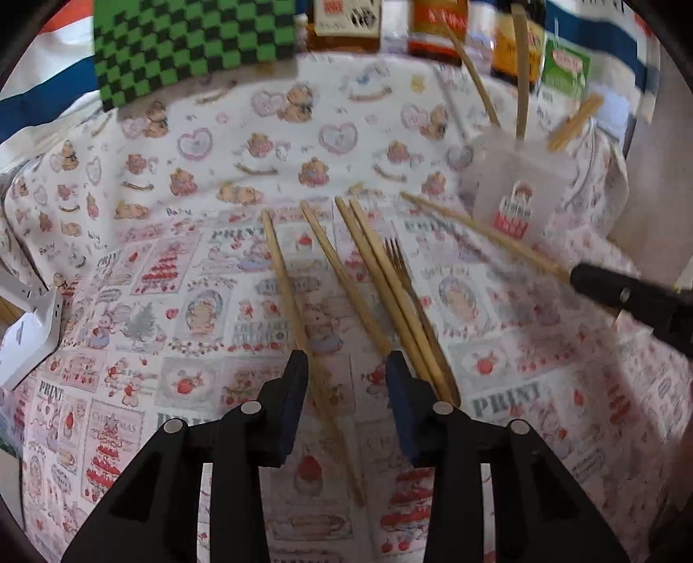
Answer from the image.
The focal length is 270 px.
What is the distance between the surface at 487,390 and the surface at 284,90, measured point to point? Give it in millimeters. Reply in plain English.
The distance of the surface at 487,390 from the surface at 284,90 is about 262 millimeters.
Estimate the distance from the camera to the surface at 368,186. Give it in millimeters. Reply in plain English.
In this image, the depth of the surface at 368,186 is roughly 259 millimeters.
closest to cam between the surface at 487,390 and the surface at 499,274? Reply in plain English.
Between the surface at 487,390 and the surface at 499,274, the one that comes first in depth is the surface at 487,390.
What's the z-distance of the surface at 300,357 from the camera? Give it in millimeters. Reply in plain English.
The surface at 300,357 has a depth from the camera of 106 millimeters.
